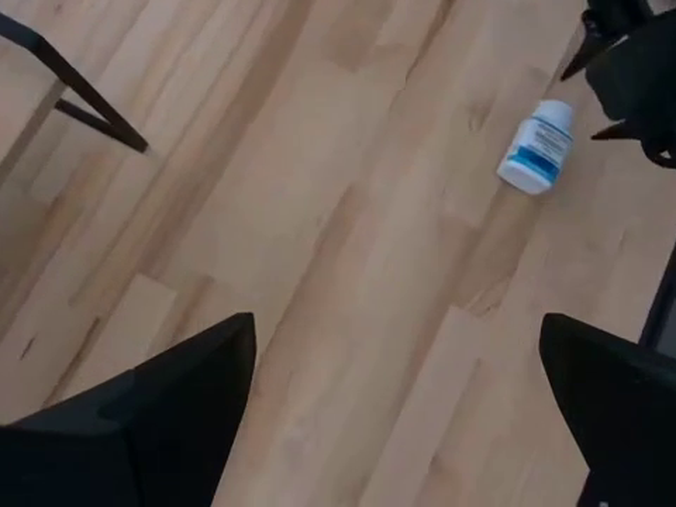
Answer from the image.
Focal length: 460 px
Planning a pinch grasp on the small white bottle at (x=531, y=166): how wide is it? 50 millimeters
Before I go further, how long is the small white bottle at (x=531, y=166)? 92 millimeters
